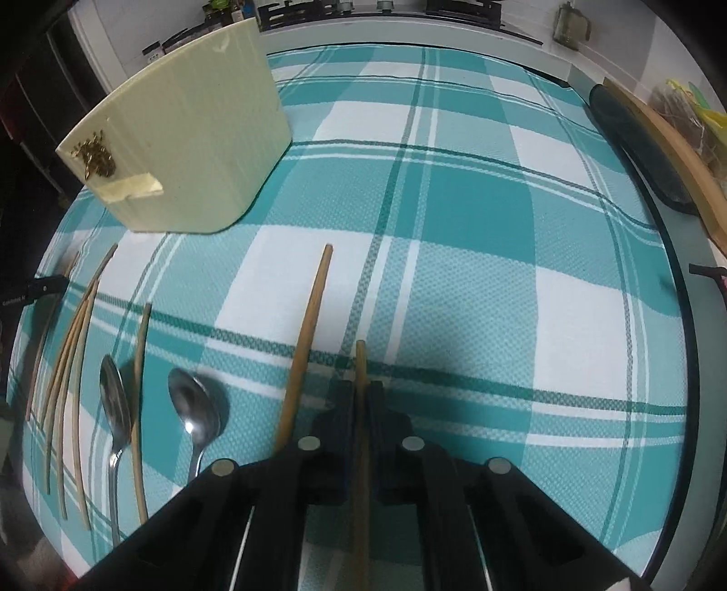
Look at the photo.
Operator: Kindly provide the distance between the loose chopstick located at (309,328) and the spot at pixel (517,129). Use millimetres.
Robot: Approximately 266 mm
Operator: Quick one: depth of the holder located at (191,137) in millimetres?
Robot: Approximately 108 mm
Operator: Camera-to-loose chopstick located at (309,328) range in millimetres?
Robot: Approximately 141 mm
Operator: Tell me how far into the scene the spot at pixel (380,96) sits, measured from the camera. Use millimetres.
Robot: Approximately 229 mm
